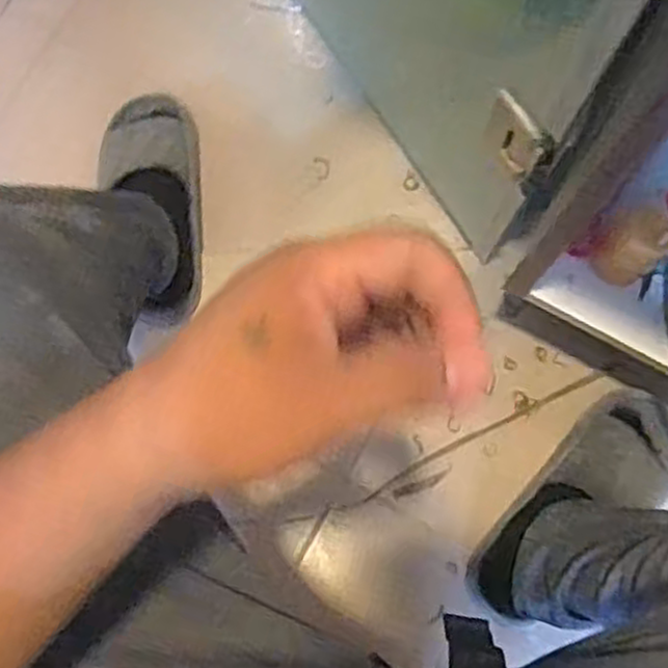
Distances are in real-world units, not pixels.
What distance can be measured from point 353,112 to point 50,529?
814 millimetres

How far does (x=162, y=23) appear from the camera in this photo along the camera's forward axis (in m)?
1.026

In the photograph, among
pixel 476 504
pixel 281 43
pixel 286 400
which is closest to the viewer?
pixel 286 400

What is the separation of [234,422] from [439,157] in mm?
765

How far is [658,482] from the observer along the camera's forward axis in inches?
32.58

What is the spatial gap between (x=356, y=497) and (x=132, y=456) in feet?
2.211

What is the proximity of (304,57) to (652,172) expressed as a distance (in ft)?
1.532

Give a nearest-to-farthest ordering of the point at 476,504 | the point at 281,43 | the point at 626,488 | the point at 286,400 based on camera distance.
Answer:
1. the point at 286,400
2. the point at 626,488
3. the point at 476,504
4. the point at 281,43

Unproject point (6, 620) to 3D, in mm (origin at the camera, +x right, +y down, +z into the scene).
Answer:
(-114, 100, 273)

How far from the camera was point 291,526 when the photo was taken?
87.6cm

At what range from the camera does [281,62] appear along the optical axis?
1.015 m

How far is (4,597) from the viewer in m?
0.268

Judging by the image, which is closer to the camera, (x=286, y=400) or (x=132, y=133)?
(x=286, y=400)

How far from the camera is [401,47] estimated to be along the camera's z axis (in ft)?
3.203

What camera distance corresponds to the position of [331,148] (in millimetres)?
979

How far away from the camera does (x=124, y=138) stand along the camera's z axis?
2.999 ft

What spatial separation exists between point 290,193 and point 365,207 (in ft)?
0.303

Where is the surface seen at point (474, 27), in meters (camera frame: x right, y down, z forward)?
(0.165, -0.363, 0.931)

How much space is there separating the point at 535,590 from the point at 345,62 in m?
0.667

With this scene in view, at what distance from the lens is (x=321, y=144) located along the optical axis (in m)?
0.982

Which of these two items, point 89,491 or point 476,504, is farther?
point 476,504

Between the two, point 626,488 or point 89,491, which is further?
point 626,488

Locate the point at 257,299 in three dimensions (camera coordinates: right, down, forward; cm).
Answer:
(-2.5, -1.1, 24.8)
